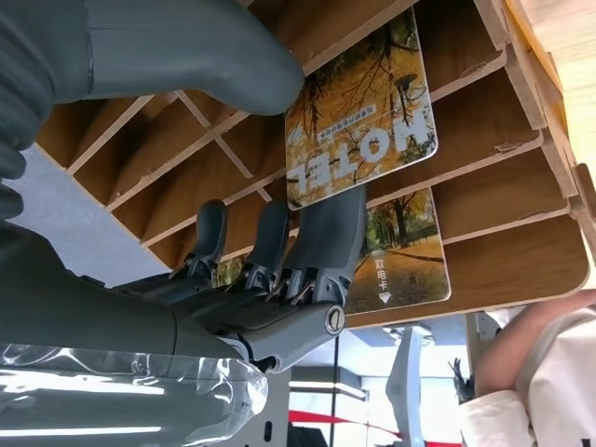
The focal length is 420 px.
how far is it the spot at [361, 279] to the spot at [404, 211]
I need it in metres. Approx. 0.033 m.
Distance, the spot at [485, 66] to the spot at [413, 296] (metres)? Approx. 0.082 m.
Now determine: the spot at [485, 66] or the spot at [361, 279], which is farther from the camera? The spot at [361, 279].
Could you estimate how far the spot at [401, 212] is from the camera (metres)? Approx. 0.156 m.
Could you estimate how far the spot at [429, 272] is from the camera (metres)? Approx. 0.148 m.
